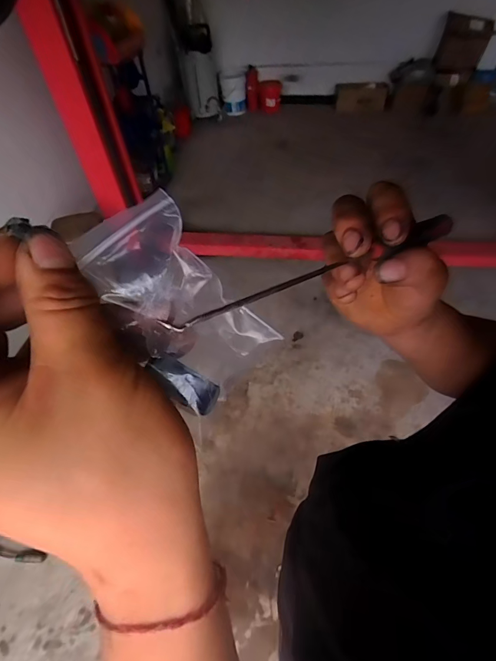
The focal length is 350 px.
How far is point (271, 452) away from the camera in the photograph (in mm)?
1468

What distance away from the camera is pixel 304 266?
2385 mm

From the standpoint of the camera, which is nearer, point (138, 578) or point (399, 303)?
point (138, 578)

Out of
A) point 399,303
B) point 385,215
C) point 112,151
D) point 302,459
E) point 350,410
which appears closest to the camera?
point 385,215

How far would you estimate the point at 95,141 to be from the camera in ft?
6.695

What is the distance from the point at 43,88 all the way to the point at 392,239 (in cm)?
221.6

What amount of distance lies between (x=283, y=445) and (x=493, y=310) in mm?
1719

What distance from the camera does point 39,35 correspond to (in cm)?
156.5

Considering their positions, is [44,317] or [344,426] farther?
[344,426]

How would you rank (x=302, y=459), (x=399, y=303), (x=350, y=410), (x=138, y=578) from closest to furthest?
1. (x=138, y=578)
2. (x=399, y=303)
3. (x=302, y=459)
4. (x=350, y=410)

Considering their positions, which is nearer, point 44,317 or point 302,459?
point 44,317

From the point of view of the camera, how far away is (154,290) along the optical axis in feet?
0.479

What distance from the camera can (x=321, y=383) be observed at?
1.725 metres

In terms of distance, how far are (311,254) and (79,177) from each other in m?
1.532

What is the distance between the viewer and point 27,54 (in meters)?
1.595

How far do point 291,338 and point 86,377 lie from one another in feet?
6.105

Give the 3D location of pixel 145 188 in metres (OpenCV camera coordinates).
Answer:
(-0.781, -1.087, 2.648)

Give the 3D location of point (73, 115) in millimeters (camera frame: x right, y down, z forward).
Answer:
(-964, -1189, 1918)

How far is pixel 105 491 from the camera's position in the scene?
10.8 centimetres

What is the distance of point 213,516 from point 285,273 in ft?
5.175

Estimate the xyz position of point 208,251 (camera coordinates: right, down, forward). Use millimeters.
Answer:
(-262, -526, 2316)

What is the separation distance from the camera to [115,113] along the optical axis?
88.39 inches
